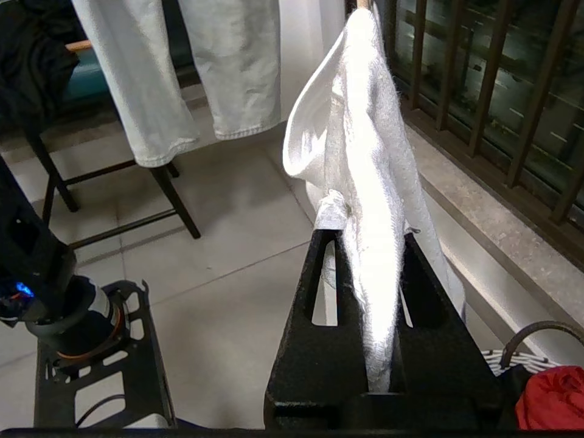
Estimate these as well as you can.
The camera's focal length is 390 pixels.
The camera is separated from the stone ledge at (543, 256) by 0.73 m.
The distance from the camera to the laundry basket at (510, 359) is 0.56 m.
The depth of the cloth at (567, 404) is 0.47 m.
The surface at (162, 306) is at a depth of 1.16 m.
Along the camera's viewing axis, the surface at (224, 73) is 0.87 m out.
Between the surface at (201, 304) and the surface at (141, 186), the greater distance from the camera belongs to the surface at (141, 186).
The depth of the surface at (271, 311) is 1.06 m.
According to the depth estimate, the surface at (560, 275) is 0.69 m from the camera.
